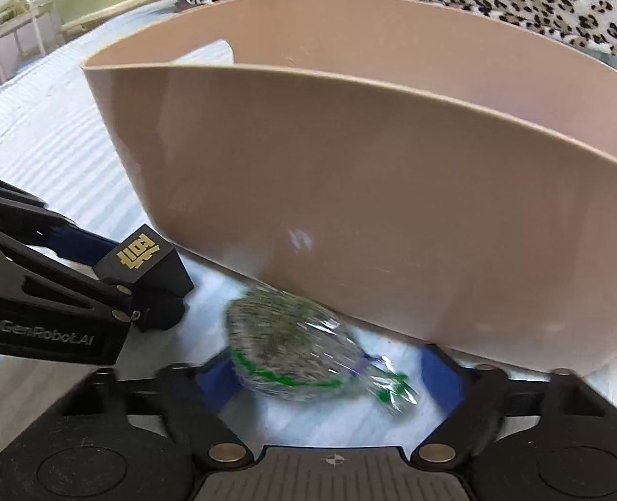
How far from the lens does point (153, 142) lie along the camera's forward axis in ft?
0.416

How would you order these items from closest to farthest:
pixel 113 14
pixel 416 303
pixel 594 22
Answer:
pixel 416 303, pixel 594 22, pixel 113 14

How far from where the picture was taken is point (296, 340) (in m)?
0.117

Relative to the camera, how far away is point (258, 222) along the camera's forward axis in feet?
0.438

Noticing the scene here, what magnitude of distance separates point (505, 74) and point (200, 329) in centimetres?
26.0

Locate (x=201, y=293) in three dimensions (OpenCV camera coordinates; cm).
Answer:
(-5.6, 2.2, 17.9)

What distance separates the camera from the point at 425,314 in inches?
5.19

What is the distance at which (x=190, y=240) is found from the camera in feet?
0.581

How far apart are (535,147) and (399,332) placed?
4.12 inches

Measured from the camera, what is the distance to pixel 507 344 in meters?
0.125

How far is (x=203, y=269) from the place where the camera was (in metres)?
0.188

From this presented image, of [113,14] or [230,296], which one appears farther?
[113,14]

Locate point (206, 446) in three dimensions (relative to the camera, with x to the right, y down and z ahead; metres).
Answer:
(-0.020, 0.037, 0.059)

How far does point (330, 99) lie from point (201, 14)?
0.184 metres

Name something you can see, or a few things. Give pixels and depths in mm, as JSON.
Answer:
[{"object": "bin", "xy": [384, 199], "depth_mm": 98}, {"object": "packet", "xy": [288, 347], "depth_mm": 115}]

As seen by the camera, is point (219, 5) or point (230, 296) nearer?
point (230, 296)

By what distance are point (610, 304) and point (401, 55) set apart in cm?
22.6

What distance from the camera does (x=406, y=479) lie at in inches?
1.92
